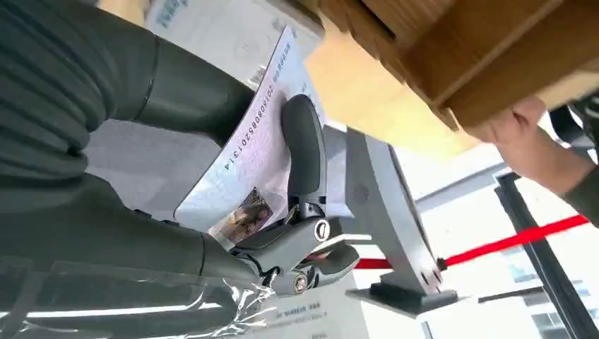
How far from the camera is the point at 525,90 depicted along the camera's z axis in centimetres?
19.2

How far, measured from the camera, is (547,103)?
1.655 ft

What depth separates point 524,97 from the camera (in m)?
0.191

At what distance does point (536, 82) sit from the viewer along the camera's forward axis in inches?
7.39

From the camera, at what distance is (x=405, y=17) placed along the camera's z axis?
21.4 cm

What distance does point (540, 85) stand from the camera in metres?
0.186

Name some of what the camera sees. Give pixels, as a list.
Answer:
- pale printed card (259,170)

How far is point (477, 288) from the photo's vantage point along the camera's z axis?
304.8 cm
